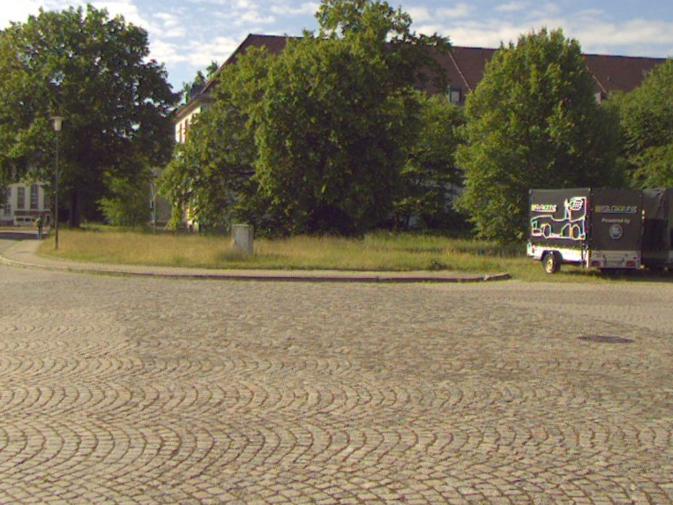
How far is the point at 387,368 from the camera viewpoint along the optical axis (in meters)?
8.75

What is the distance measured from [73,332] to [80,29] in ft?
201

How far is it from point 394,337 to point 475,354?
146 cm

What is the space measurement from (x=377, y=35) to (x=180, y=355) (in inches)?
1469

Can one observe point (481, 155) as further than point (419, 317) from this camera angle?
Yes

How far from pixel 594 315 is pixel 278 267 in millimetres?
11133

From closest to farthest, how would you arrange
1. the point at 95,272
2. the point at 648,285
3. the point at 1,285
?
the point at 1,285
the point at 648,285
the point at 95,272

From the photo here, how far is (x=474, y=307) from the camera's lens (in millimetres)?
14632

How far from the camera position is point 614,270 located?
2494cm

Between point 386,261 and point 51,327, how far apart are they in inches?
585

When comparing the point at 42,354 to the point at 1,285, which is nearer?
the point at 42,354

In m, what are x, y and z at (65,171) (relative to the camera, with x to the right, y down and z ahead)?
(-21.90, -6.25, 67.84)

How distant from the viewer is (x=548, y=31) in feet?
172

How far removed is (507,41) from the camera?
54.0m

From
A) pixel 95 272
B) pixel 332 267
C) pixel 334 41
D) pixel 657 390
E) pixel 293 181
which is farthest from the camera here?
pixel 293 181

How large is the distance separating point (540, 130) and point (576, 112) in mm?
2293

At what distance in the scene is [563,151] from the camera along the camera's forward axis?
170ft

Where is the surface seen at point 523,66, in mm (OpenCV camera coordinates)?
(10706, -10416, 51770)

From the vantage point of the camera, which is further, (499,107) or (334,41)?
(499,107)

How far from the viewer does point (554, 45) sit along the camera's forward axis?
5388 cm

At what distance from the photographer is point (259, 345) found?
32.6 feet

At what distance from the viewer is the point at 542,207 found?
85.1 feet

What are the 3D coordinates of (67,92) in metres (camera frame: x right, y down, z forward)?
(-20.37, -11.63, 63.48)
